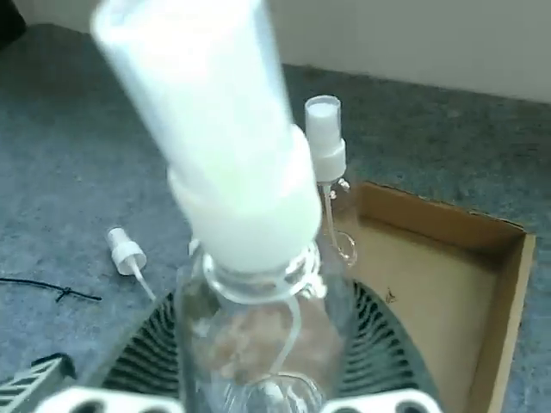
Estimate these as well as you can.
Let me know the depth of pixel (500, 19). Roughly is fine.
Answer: About 319mm.
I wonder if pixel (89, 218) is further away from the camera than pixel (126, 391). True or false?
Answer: True.
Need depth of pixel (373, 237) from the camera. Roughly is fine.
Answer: About 298mm.
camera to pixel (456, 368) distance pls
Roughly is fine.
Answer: About 241mm.
